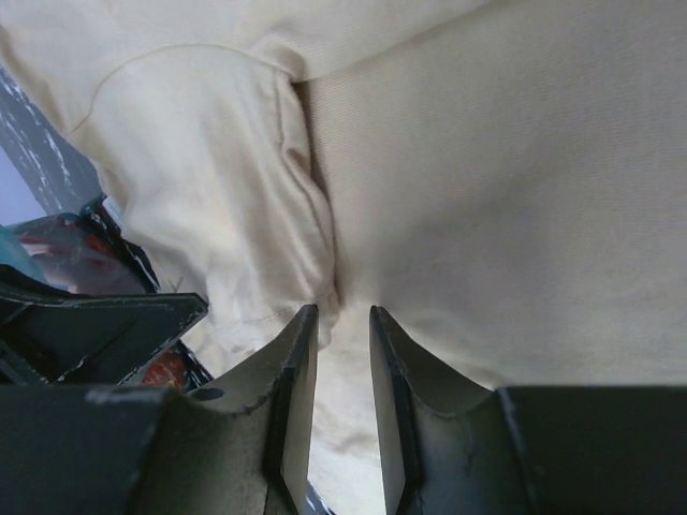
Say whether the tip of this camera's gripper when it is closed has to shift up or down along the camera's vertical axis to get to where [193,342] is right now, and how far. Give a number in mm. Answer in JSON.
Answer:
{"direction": "down", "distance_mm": 41}

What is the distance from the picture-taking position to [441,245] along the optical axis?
120 millimetres

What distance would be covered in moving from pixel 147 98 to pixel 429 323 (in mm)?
156

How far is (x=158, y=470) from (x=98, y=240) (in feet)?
1.370

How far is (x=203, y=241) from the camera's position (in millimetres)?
215

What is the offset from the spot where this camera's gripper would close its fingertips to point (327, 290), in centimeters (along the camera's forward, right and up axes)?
(1.1, -0.6, 0.9)

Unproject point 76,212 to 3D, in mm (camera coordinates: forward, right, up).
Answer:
(432, -281, 51)

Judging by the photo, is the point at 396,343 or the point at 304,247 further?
the point at 304,247

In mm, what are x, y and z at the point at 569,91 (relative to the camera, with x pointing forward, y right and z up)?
(79, 42, 32)

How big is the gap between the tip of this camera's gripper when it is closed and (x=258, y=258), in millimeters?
43

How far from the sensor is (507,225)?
0.335ft

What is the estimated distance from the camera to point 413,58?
0.096 meters

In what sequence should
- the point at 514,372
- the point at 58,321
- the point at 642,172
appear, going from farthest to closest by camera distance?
1. the point at 58,321
2. the point at 514,372
3. the point at 642,172

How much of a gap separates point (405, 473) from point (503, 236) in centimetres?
6.2

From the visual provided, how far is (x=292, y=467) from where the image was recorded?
8.7cm

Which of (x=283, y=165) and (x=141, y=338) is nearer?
(x=283, y=165)

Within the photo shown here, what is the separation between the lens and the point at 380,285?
0.147 meters

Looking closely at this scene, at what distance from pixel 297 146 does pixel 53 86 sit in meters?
0.204

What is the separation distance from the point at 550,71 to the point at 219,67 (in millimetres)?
106

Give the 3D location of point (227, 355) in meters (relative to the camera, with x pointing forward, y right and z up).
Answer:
(0.287, -0.083, -0.064)

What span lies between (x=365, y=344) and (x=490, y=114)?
4.23 inches

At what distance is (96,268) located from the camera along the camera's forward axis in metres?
0.363

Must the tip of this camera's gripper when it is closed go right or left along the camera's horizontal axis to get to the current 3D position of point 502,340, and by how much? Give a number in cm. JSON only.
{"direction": "right", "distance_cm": 4.7}

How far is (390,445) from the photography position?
0.094 metres

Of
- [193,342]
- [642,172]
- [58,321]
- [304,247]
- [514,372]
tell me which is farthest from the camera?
[193,342]

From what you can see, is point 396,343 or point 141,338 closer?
point 396,343

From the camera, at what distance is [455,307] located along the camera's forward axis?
0.128 m
